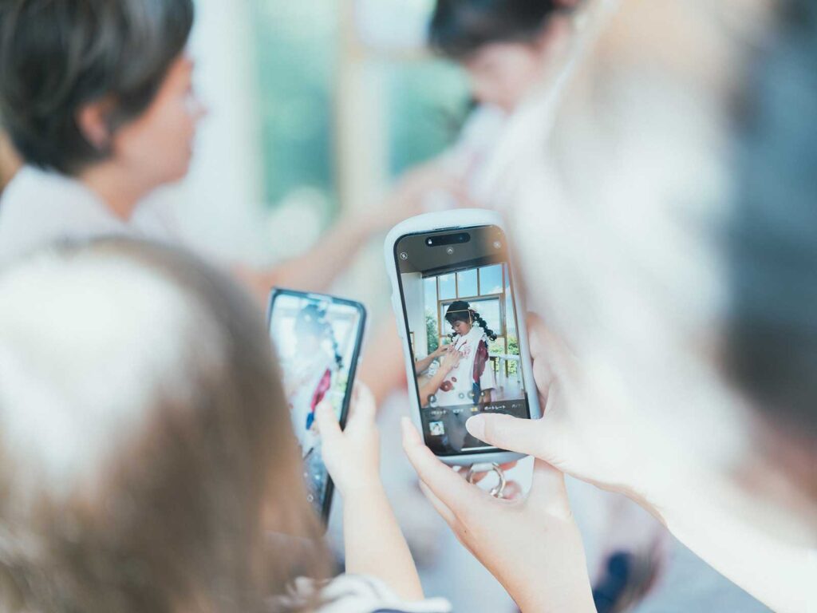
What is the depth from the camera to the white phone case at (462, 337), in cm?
45.6
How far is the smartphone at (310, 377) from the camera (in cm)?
51.0
